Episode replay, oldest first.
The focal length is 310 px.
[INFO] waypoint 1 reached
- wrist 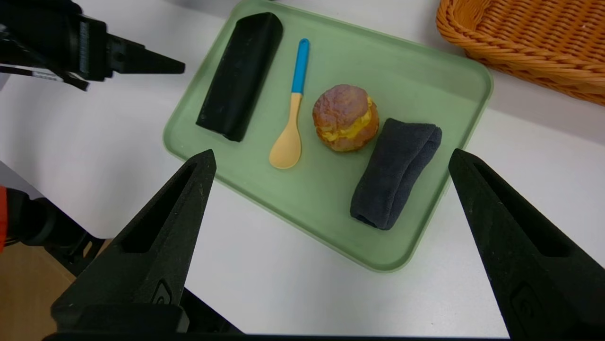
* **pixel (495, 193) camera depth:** 92 millimeters
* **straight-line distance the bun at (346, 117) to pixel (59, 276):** 1645 millimeters
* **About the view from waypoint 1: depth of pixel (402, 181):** 311 millimeters
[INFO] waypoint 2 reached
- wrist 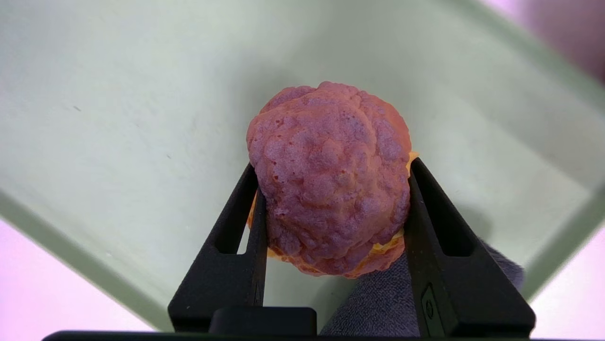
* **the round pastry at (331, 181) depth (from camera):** 94 millimeters
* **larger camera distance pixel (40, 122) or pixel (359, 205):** pixel (40, 122)
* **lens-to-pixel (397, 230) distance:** 107 millimeters
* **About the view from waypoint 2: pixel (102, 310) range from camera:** 215 millimeters
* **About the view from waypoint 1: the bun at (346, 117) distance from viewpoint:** 335 millimeters
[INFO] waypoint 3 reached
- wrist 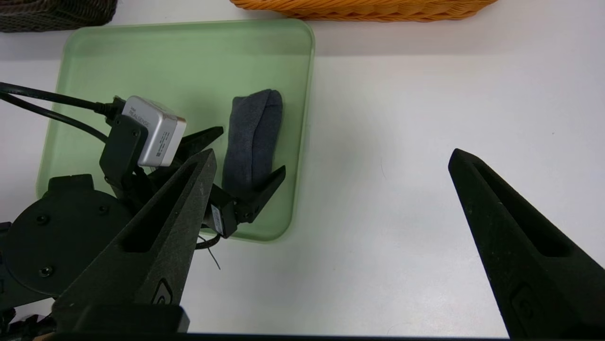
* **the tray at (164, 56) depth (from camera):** 422 millimeters
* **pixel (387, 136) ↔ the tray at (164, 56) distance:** 320 millimeters
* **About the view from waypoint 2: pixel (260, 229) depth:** 99 millimeters
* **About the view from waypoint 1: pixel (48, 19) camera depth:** 253 millimeters
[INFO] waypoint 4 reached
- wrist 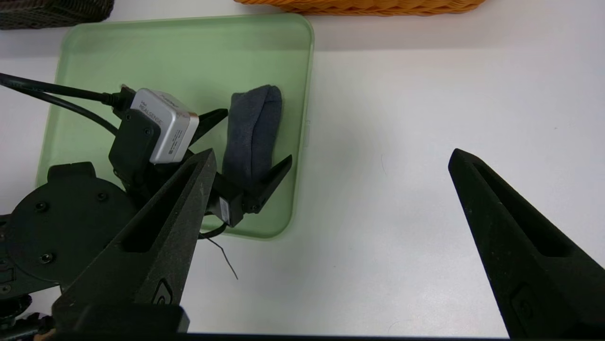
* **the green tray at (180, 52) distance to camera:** 412 millimeters
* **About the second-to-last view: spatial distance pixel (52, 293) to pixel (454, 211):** 337 millimeters
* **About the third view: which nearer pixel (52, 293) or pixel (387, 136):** pixel (52, 293)
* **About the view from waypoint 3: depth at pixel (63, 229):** 208 millimeters
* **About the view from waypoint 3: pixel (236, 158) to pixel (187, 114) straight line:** 124 millimeters
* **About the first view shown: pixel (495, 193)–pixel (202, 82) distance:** 457 millimeters
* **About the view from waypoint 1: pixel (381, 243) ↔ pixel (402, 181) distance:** 81 millimeters
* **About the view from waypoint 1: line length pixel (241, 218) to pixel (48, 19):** 273 millimeters
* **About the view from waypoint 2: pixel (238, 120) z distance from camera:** 188 millimeters
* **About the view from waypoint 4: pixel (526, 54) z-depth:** 312 millimeters
